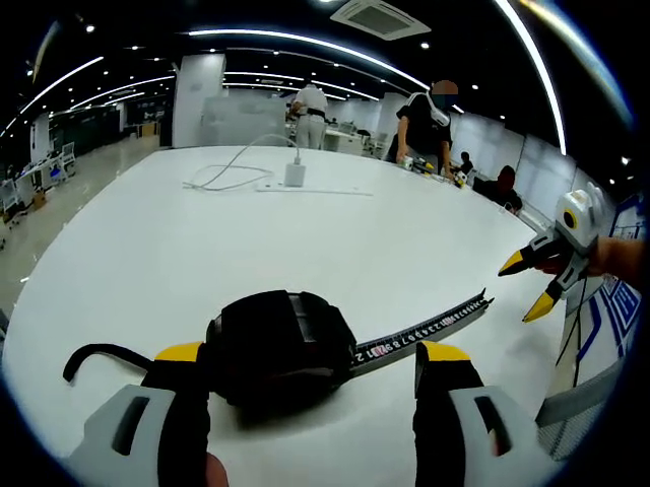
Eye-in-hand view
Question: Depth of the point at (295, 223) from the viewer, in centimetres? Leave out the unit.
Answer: 34.3

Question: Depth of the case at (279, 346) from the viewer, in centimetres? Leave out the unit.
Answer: 8.3

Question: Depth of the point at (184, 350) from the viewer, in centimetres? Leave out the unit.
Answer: 7.9

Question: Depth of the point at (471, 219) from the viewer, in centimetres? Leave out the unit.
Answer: 60.6

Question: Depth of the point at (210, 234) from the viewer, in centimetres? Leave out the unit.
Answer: 27.8

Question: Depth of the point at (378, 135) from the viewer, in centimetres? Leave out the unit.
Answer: 524.5

